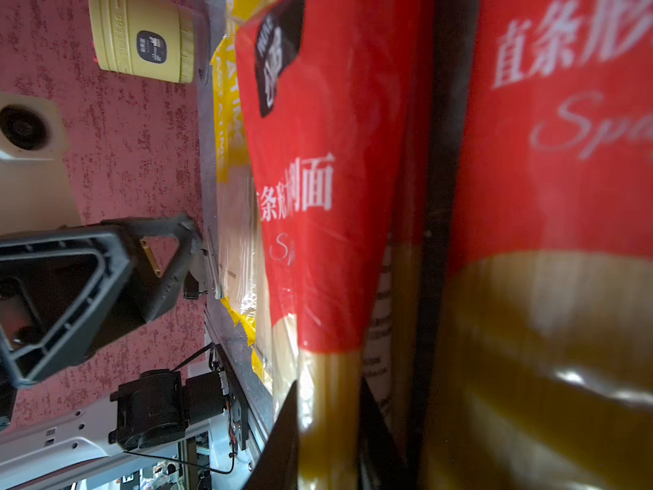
dist the surface at (112, 86) to the surface at (173, 286):
0.659 m
depth at the surface at (76, 147):
0.565 m
sensor-to-surface at (116, 292) distance:
0.123 m
camera-to-surface at (482, 275) distance:
0.068 m
the surface at (112, 86) camera depth:
0.585 m
nearest to cam (the surface at (173, 286)|the surface at (351, 395)):
the surface at (351, 395)
camera depth of the surface at (320, 185):
0.063 m
distance between the surface at (351, 395) and the surface at (76, 147):
0.760 m
